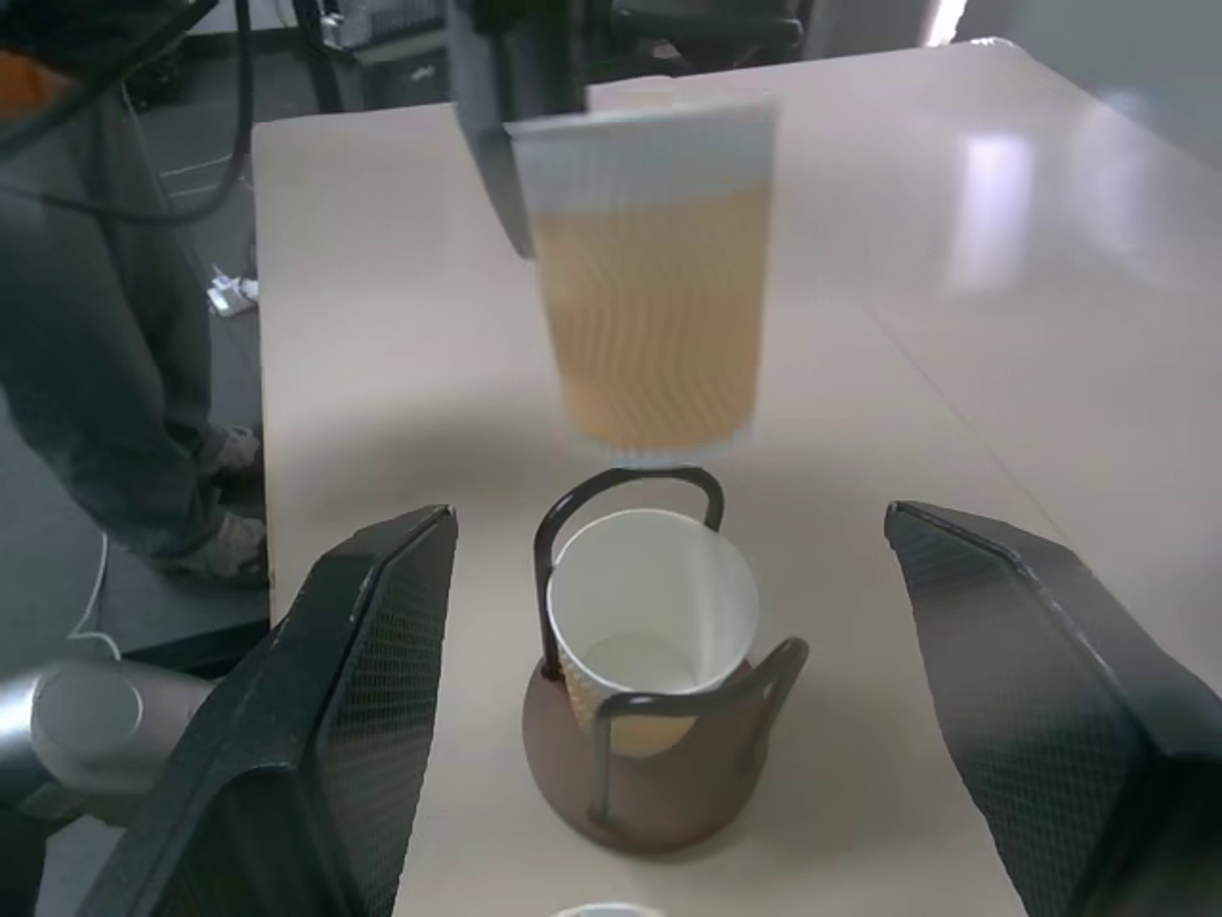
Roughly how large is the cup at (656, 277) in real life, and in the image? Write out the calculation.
Actual size ≈ 9.0 cm
Opposite edges: (641, 111), (673, 461)
Size in the image = √((673 - 641)² + (461 - 111)²) = 351 px
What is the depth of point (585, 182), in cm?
16.9
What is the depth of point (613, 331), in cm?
19.0
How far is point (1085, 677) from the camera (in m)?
0.06
